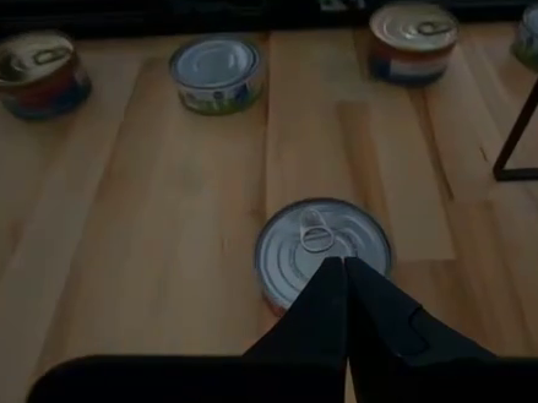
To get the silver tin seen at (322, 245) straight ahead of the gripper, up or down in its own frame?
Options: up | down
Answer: down
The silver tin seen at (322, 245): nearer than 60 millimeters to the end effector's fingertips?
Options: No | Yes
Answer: No
